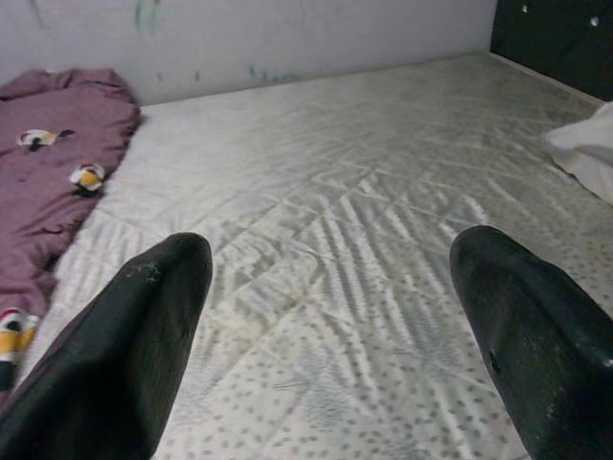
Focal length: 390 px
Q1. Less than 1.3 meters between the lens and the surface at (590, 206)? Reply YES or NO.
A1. YES

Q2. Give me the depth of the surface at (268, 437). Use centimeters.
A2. Close to 42.0 centimeters.

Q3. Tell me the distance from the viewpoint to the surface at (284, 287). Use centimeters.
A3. I'd say 58.9 centimeters.

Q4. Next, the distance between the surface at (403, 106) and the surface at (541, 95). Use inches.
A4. Estimated: 14.4 inches.

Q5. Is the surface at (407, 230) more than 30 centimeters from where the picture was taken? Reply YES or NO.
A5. YES

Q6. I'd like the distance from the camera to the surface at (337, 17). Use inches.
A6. Approximately 49.5 inches.

